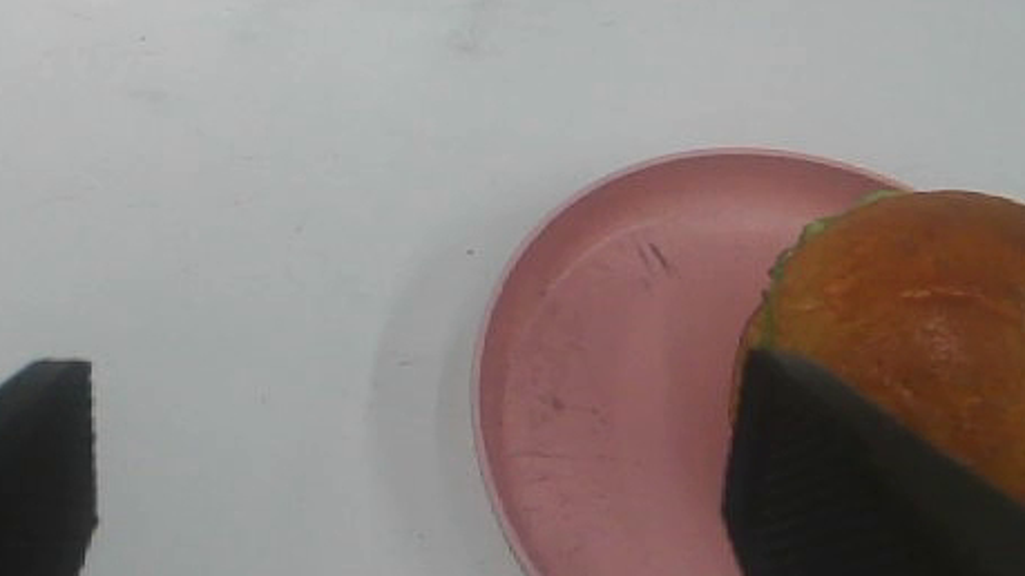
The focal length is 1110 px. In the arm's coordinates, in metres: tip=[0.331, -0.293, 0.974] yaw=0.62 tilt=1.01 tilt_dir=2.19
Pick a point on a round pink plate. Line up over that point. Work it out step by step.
Round pink plate: at (615, 391)
Going straight down, the gripper lands: below the picture
Offset right in the picture ≈ 0.076 m
Offset up in the picture ≈ 0.115 m
Picture right, in the arm's axes = (cos(yaw), sin(yaw)) = (cos(0.62), sin(0.62)) = (0.814, 0.581)
Picture up, in the arm's axes = (-sin(yaw), cos(yaw)) = (-0.581, 0.814)
Move = offset right × picture right + offset up × picture up = 0.076 × (0.814, 0.581) + 0.115 × (-0.581, 0.814) = (-0.005, 0.138) m
Goal = tip + move = (0.331, -0.293) + (-0.005, 0.138) = (0.326, -0.155) m
Distance to move = √((-0.005)² + 0.138²) = 0.138 m
Already lined up (within 0.02 m)? 0.138 ≥ 0.02, so no
